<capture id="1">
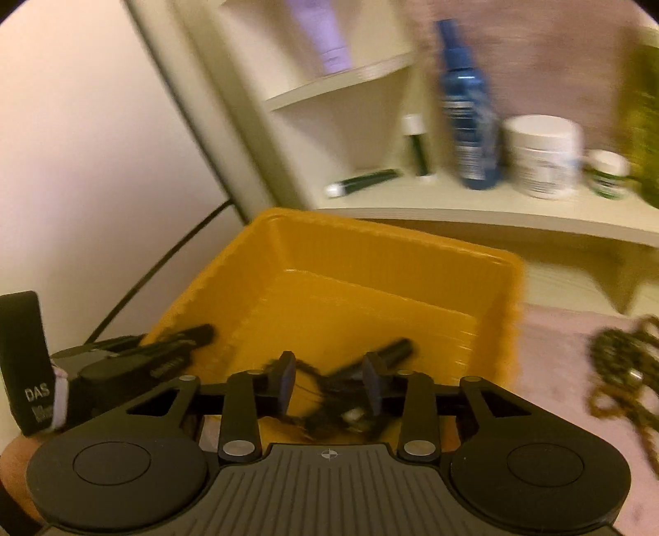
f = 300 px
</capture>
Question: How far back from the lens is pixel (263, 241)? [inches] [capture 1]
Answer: The camera depth at pixel (263, 241) is 12.8 inches.

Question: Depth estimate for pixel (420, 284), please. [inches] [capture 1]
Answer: Seen from the camera, pixel (420, 284) lies at a depth of 11.2 inches.

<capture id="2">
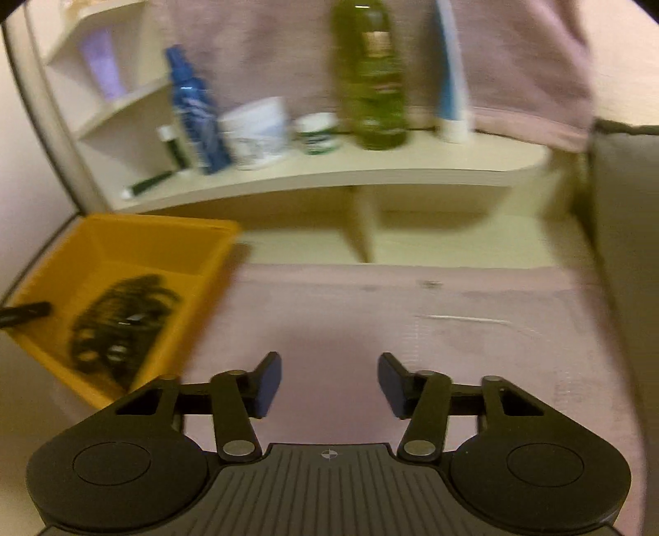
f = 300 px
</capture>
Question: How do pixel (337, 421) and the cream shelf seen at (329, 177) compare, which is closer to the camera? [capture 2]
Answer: Between pixel (337, 421) and the cream shelf seen at (329, 177), the lens is nearest to pixel (337, 421).

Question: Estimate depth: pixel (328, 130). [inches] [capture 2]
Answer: Along the camera's viewing axis, pixel (328, 130) is 10.0 inches out.

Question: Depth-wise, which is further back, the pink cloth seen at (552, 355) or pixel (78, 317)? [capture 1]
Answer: When the pink cloth seen at (552, 355) and pixel (78, 317) are compared by camera distance, the farther is pixel (78, 317).

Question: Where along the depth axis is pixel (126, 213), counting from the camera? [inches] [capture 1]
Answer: Seen from the camera, pixel (126, 213) lies at a depth of 14.5 inches.

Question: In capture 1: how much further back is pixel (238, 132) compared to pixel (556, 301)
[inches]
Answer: The depth gap between pixel (556, 301) and the farther pixel (238, 132) is 7.0 inches.

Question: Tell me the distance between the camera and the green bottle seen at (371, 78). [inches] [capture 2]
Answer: In camera coordinates, the green bottle seen at (371, 78) has a depth of 7.8 inches.

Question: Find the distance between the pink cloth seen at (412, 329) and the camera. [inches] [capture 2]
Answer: From the lens, the pink cloth seen at (412, 329) is about 9.1 inches away.

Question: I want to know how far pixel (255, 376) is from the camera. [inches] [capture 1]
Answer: Pixel (255, 376) has a depth from the camera of 3.5 inches.

